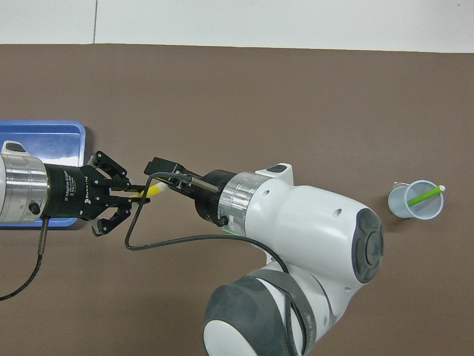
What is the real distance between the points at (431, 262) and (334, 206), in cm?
68.1
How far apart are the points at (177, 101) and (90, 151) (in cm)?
26.3
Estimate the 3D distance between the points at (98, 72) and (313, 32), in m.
0.602
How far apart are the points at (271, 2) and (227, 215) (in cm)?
78.4
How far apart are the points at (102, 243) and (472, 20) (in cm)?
117.6
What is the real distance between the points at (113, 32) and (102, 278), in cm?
65.5
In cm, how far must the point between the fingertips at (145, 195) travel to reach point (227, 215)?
24.5
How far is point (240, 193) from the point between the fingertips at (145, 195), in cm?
26.1
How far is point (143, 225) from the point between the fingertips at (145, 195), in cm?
28.5
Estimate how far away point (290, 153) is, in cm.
89.3
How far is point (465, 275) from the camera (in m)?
0.853
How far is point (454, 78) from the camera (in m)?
0.931
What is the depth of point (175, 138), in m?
0.894
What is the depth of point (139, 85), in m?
0.923
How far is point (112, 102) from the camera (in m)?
0.903
